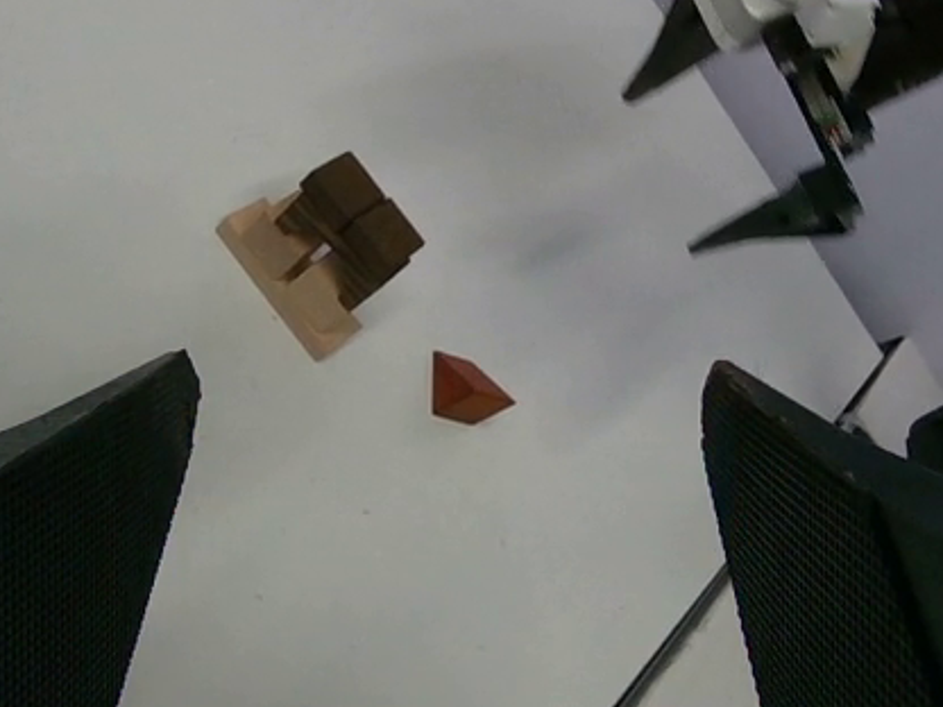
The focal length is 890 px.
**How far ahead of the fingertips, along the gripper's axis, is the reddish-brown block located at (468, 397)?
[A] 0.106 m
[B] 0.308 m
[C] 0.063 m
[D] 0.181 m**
[D]

